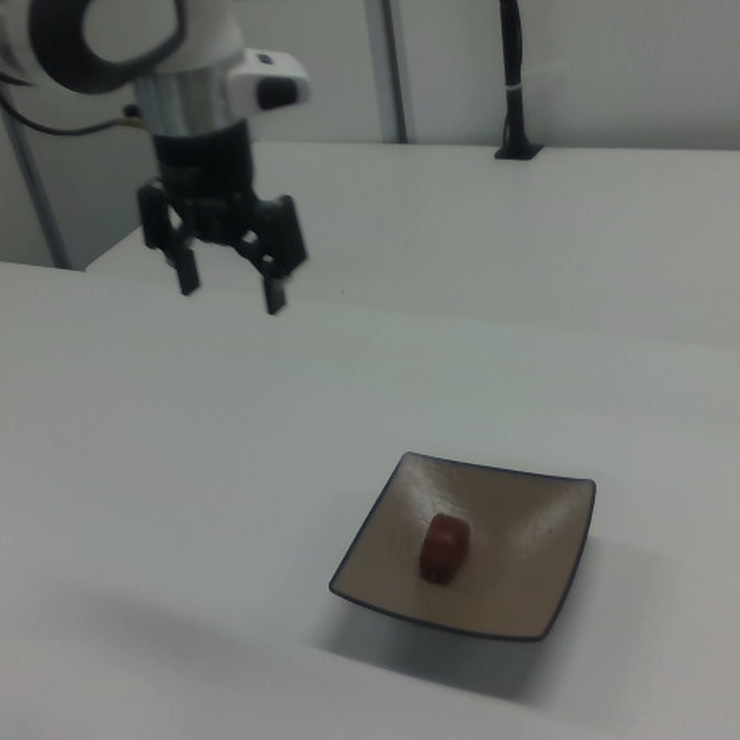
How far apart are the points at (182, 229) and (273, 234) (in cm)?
8.8
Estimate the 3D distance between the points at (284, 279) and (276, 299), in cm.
1.8
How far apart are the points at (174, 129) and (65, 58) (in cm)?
12.1
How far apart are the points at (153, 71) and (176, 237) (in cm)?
15.9
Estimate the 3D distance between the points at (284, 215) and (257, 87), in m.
0.099
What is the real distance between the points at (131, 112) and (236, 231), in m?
0.121
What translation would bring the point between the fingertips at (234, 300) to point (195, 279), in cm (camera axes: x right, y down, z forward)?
-3.6, -2.0, 1.8
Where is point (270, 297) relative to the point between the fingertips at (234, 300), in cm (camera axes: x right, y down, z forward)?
3.3, 0.0, -4.1
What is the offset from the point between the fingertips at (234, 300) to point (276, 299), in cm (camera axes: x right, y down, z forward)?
3.8, 0.1, -3.8
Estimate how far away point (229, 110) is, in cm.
71.6
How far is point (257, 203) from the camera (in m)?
0.769
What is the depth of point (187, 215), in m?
0.788
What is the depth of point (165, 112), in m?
0.706
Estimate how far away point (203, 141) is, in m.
0.733
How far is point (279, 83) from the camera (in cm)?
72.0
